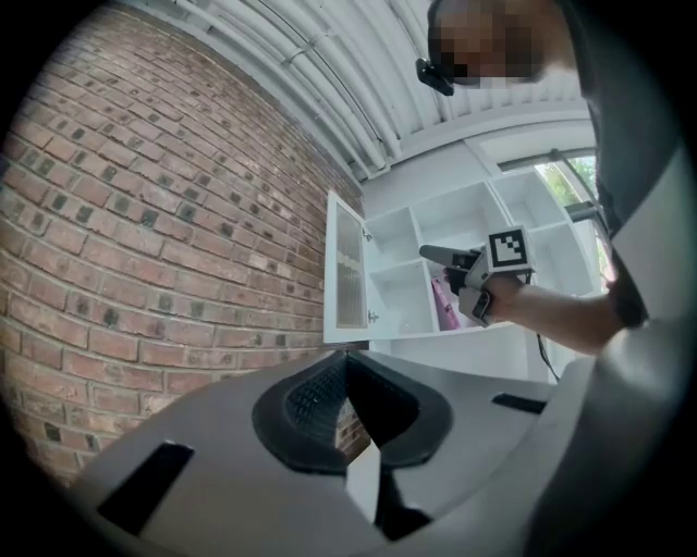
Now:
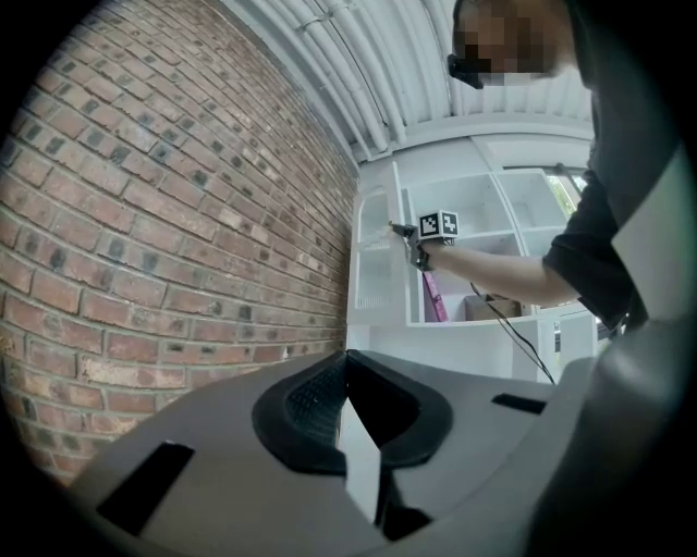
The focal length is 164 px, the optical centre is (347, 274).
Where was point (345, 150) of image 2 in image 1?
[346, 172]
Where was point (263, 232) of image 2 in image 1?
[286, 268]
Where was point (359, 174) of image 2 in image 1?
[362, 192]
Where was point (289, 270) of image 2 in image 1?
[312, 297]
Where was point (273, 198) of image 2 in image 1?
[291, 236]
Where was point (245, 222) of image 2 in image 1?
[271, 262]
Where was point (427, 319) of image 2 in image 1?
[441, 328]
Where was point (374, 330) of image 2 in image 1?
[393, 343]
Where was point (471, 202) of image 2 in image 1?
[470, 209]
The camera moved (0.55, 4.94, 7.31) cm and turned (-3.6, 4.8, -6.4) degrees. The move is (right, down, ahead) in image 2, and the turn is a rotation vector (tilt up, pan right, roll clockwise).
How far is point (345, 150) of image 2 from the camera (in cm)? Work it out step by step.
Same point in image 1: (346, 172)
Lens distortion: too large to triangulate
Depth ≈ 112.7 cm
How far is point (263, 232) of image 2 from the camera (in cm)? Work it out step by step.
Same point in image 1: (286, 268)
Lens distortion: too large to triangulate
Depth ≈ 47.4 cm
